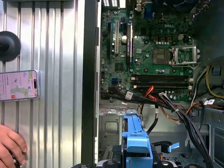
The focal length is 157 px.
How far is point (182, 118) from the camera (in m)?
0.34
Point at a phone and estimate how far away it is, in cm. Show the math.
Location: (18, 86)
Edge pixels: (17, 71), (19, 99)
Size in pixels = sqrt((19 - 17)**2 + (99 - 71)**2) = 28 px
Actual size ~ 7.6 cm
Distance = focal length * actual size / size in pixels = 157 * 7.6 / 28 = 42.6 cm
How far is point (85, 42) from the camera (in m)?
0.26
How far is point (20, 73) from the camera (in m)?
0.42
